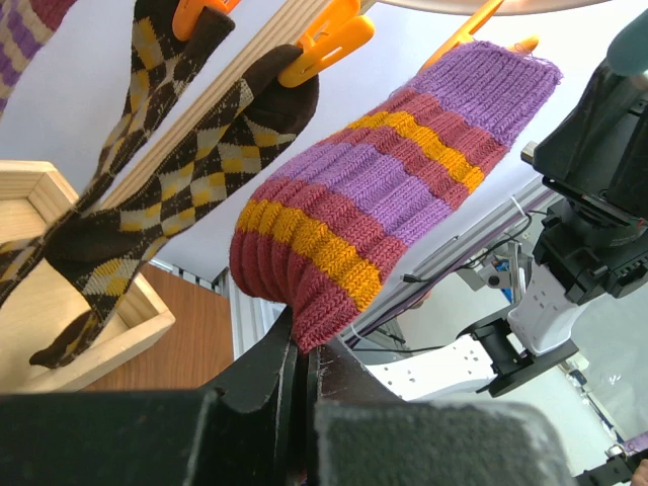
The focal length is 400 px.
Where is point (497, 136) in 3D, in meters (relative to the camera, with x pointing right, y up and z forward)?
(0.047, 0.031, 0.111)

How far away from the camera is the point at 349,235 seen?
0.345ft

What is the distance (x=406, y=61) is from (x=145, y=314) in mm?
438

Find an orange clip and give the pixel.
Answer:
(461, 33)

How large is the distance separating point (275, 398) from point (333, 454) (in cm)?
4.0

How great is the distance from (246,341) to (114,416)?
1.880ft

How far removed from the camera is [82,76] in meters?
0.434

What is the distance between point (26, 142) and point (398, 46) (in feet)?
1.517

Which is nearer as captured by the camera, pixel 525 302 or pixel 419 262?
pixel 525 302

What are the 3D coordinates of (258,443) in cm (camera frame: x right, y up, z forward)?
(-0.9, -2.5, 4.9)

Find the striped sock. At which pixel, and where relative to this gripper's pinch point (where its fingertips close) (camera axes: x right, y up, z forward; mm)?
(395, 213), offset (26, 33, -42)

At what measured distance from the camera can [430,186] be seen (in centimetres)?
10.8

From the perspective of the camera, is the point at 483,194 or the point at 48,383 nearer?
the point at 48,383

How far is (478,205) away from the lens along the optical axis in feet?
2.273

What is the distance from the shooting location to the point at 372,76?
19.97 inches

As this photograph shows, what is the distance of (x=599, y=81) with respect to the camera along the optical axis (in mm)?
167

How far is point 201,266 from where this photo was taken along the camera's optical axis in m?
0.639

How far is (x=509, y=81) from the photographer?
11.5 centimetres
